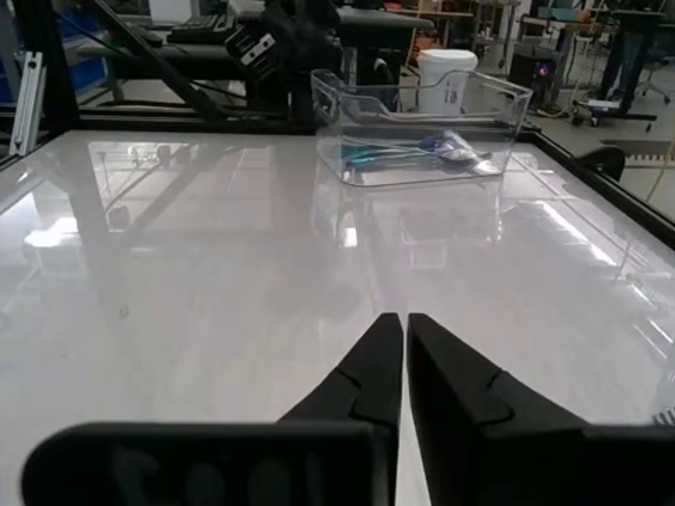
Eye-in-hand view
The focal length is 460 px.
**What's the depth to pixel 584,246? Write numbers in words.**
Forty-five centimetres

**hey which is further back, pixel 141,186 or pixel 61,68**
Pixel 61,68

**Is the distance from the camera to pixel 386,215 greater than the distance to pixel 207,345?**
Yes

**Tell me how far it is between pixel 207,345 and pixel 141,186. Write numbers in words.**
Thirty-two centimetres

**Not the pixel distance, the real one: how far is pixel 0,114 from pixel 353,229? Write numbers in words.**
Sixty-four centimetres

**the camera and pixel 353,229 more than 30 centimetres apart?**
Yes

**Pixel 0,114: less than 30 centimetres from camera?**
No

